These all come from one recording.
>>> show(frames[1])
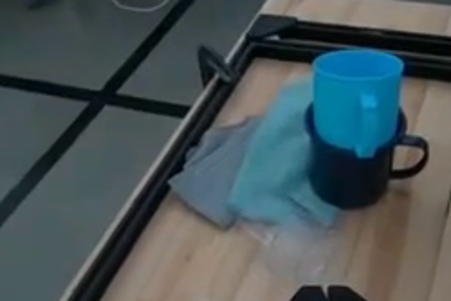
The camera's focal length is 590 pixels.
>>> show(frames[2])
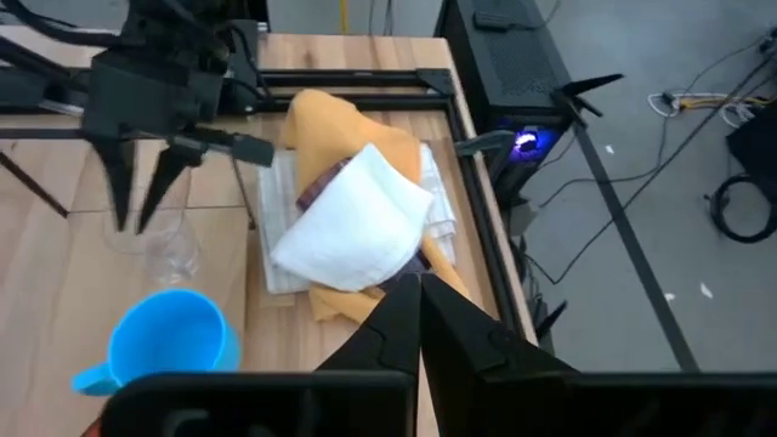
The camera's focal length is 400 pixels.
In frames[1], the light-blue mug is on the right.
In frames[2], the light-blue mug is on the left.
